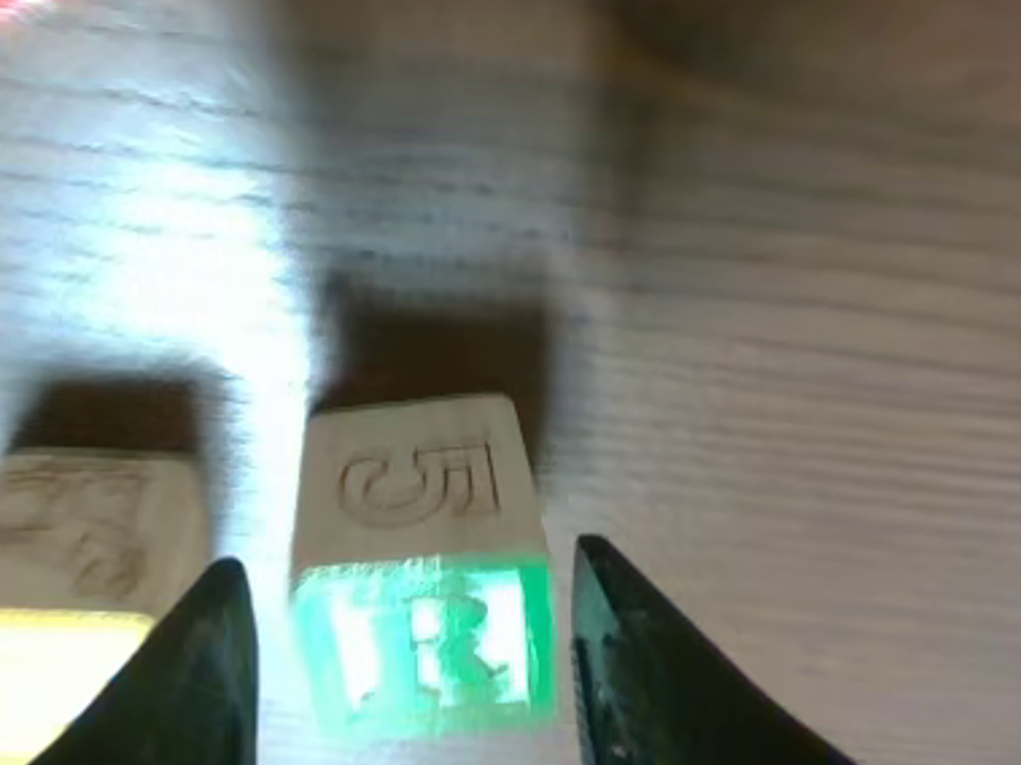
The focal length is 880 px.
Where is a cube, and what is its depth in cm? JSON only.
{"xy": [424, 569], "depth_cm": 9.5}
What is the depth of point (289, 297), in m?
0.115
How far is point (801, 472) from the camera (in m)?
0.131
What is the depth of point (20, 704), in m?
0.109
